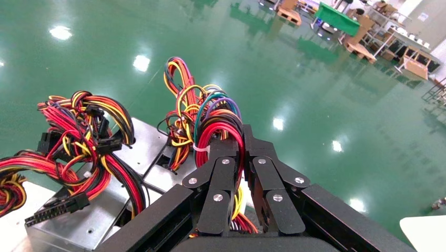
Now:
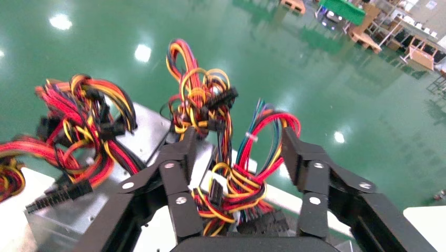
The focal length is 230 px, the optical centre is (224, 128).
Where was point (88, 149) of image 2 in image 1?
[86, 163]
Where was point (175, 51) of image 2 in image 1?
[173, 67]
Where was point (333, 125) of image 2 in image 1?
[330, 134]
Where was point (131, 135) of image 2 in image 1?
[129, 148]
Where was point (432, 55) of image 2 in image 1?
[426, 65]
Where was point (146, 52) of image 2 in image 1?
[145, 63]
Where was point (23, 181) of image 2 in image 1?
[24, 195]
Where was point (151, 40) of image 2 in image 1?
[150, 51]
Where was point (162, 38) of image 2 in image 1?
[161, 49]
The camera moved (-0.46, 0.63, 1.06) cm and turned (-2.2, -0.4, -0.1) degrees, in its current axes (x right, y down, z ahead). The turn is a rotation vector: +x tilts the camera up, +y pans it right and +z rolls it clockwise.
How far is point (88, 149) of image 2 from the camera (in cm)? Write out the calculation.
Same point in image 1: (86, 163)
Lens distortion: small
Corrected for the turn = (86, 163) rotated by (2.2, 0.4, 0.1) degrees = (89, 154)
Parallax in y = 154 - 149 = 5 px, too small to triangulate
Estimated depth ~ 21.3 cm
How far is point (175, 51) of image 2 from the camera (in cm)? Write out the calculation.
Same point in image 1: (173, 67)
Lens distortion: small
Corrected for the turn = (173, 67) rotated by (2.2, 0.4, 0.1) degrees = (174, 57)
Parallax in y = 57 - 51 = 6 px, too small to triangulate
Estimated depth ~ 31.0 cm
